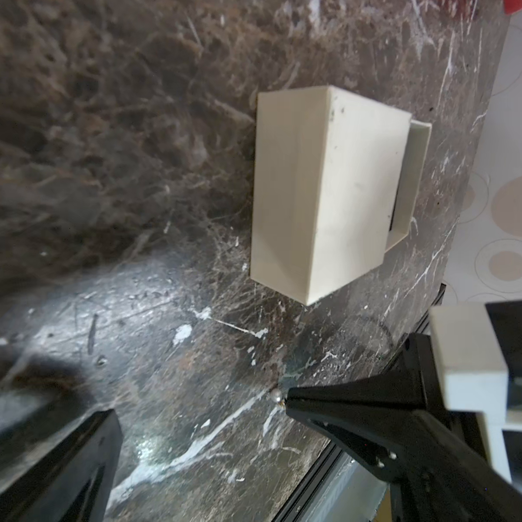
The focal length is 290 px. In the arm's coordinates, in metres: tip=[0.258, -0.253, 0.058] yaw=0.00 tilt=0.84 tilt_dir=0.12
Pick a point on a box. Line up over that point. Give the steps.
Box: at (339, 151)
Spot straight below the gripper: (175, 356)
Error right in the image ≈ 0.056 m
Error up in the image ≈ 0.078 m
Image right, in the arm's axes = (cos(yaw), sin(yaw)) = (cos(0.00), sin(0.00)) = (1.000, 0.000)
Image up, in the arm's axes = (-sin(yaw), cos(yaw)) = (0.000, 1.000)
Move = error right · image right + error up · image up = 0.056 · (1.000, 0.000) + 0.078 · (0.000, 1.000) = (0.056, 0.078) m
Target = tip + move = (0.258, -0.253) + (0.056, 0.078) = (0.314, -0.175) m
Distance to move = √(0.056² + 0.078²) = 0.096 m
Lined up before moving (within 0.02 m)? 0.096 ≥ 0.02, so no
